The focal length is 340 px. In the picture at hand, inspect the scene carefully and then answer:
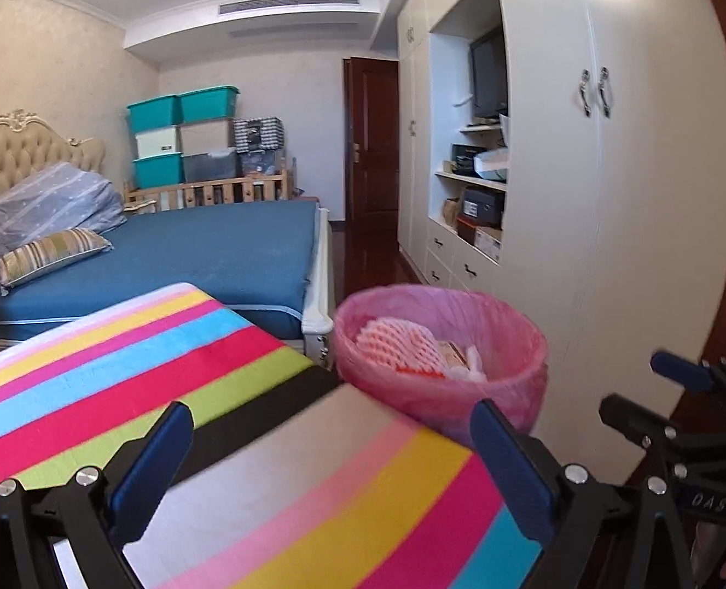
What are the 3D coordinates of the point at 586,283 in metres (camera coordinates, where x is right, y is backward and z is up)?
(0.568, -0.721, 0.035)

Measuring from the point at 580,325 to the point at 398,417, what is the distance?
717mm

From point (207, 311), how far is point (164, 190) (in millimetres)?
3277

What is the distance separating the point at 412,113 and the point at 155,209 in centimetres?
261.7

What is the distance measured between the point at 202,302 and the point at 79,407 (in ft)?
0.793

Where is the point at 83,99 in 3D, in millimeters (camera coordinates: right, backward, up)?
(-2382, -1805, 1795)

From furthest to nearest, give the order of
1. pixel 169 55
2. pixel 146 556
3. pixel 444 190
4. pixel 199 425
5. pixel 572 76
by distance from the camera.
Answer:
pixel 169 55 → pixel 444 190 → pixel 572 76 → pixel 199 425 → pixel 146 556

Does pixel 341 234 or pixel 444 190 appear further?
pixel 341 234

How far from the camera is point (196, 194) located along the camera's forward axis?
298.6cm

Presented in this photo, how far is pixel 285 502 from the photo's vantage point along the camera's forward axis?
0.183 meters

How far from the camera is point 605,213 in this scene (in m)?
0.626

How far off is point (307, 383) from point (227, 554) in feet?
0.570

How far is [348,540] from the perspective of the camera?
0.162 metres

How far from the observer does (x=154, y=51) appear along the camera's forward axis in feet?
8.366

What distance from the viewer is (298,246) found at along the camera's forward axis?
118.5 cm

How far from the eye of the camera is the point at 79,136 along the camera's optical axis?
6.126 ft

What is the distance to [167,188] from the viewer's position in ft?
9.529

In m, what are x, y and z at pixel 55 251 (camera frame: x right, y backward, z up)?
(-1.233, -0.934, 0.200)

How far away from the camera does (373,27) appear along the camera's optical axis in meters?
2.858

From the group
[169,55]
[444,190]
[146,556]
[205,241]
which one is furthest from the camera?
[169,55]

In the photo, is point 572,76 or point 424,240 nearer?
point 572,76

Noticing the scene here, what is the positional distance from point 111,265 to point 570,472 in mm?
1352

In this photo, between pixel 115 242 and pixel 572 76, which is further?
pixel 115 242
